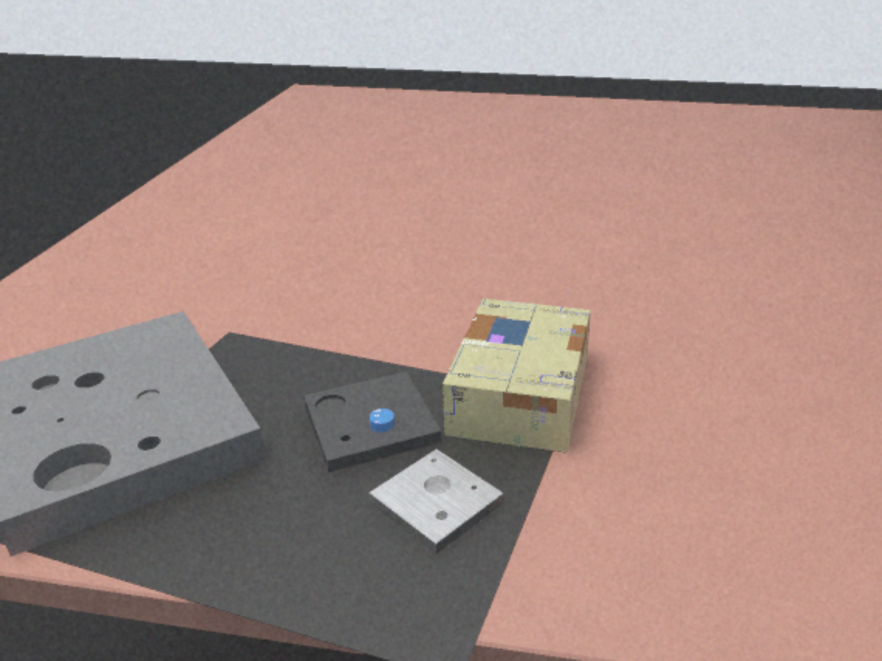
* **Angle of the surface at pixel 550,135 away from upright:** 90 degrees
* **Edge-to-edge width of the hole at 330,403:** 26 millimetres
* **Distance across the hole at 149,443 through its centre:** 17 millimetres
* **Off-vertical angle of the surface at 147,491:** 0 degrees
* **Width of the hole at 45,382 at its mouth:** 22 millimetres
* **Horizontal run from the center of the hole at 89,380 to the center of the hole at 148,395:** 63 millimetres
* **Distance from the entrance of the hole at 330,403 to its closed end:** 4 millimetres
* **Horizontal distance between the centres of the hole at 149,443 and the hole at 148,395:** 66 millimetres
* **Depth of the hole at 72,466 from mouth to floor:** 20 millimetres
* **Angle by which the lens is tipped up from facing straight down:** 58 degrees
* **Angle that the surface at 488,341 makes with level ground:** 0 degrees
